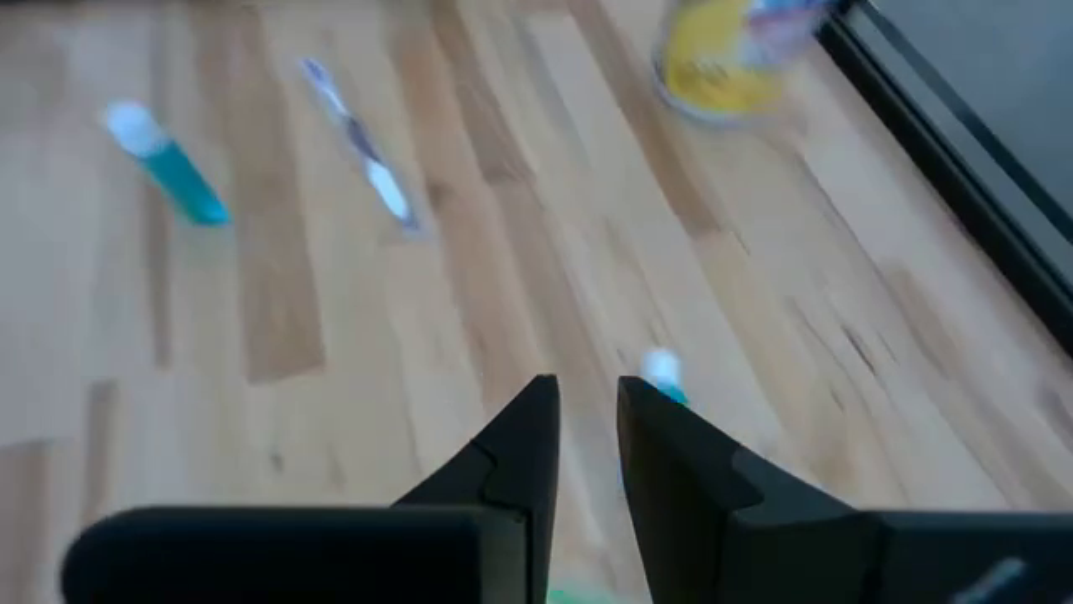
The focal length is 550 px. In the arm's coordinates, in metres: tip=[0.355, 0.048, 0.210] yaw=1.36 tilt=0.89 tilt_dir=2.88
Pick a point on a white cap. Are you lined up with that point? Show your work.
White cap: at (139, 135)
Going straight down, the gripper lands at: (532, 540)
Gap right in the picture ≈ -0.229 m
Gap up in the picture ≈ 0.199 m
Picture right, in the arm's axes = (cos(yaw), sin(yaw)) = (cos(1.36), sin(1.36)) = (0.209, 0.978)
Picture up, in the arm's axes = (-sin(yaw), cos(yaw)) = (-0.978, 0.209)
Move = gap right × picture right + gap up × picture up = -0.229 × (0.209, 0.978) + 0.199 × (-0.978, 0.209) = (-0.242, -0.182) m
New position = tip + move = (0.355, 0.048) + (-0.242, -0.182) = (0.113, -0.134) m
Length of the move = √((-0.242)² + (-0.182)²) = 0.303 m
Lined up (within 0.02 m)? 0.303 ≥ 0.02, so no
